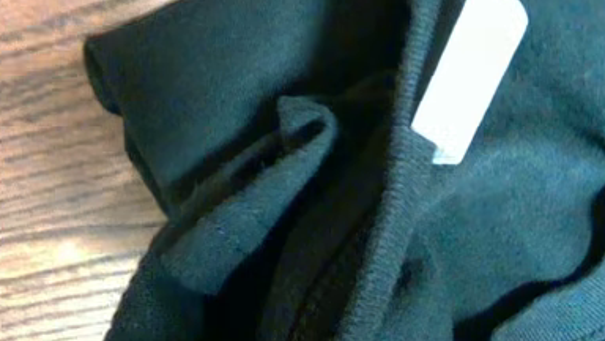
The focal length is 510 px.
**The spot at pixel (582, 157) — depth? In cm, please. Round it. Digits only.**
17

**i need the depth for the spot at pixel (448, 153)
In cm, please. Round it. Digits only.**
14

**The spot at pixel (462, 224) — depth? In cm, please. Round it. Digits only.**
17

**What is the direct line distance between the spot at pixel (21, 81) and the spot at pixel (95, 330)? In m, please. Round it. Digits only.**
0.08

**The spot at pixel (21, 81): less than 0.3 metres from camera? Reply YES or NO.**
YES

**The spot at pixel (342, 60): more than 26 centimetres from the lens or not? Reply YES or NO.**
NO

